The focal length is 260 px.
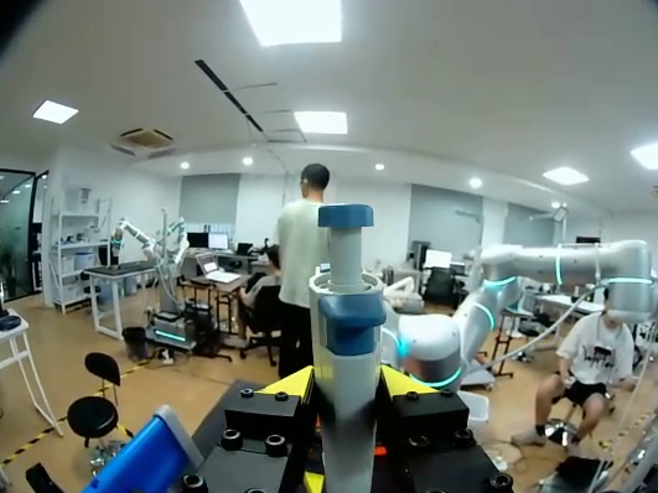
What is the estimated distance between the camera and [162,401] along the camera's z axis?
1.395m

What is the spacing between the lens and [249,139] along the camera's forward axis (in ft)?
11.923

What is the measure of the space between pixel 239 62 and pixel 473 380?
3.400m

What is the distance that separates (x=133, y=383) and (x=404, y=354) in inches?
88.36

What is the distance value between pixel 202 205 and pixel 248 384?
558.3 centimetres

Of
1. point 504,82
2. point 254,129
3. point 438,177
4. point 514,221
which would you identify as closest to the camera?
point 504,82

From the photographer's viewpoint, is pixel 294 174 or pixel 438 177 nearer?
pixel 438 177

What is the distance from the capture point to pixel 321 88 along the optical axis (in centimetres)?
217.4

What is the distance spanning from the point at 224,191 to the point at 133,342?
415.5 centimetres

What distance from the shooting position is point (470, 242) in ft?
17.065

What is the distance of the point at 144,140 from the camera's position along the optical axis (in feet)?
10.124

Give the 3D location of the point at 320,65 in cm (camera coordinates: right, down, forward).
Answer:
(-9.3, -149.0, 177.7)

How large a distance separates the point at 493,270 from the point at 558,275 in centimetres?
19.1

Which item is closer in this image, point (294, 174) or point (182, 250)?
point (182, 250)

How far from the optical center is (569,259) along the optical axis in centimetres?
42.4

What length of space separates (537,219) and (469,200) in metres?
2.001

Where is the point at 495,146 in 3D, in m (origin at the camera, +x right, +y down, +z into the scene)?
(2.105, -1.350, 2.739)

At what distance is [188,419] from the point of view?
1.297 meters

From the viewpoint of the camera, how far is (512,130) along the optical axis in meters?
2.182

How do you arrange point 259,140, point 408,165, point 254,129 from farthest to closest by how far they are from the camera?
point 408,165, point 259,140, point 254,129

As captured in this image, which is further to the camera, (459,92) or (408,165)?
(408,165)

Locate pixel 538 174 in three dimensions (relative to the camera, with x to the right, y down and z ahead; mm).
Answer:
(3307, -1266, 3120)

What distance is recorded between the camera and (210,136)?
3.393m
